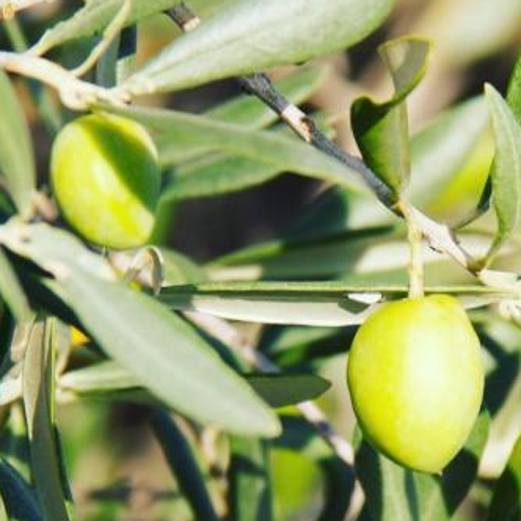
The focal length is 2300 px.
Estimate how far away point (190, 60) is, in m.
0.294
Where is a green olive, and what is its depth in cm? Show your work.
Pixel: (416, 380)
Edges: (415, 297), (419, 471)
Span in the image = sqrt((419 - 415)^2 + (471 - 297)^2) = 174 px
Actual span ≈ 2.2 cm
Distance = focal length * actual span / span in the image = 2300 * 2.2 / 174 = 29.1 cm
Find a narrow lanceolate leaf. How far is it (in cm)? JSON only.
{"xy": [297, 13], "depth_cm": 29.2}
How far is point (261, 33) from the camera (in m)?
0.293
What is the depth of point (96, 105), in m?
0.301
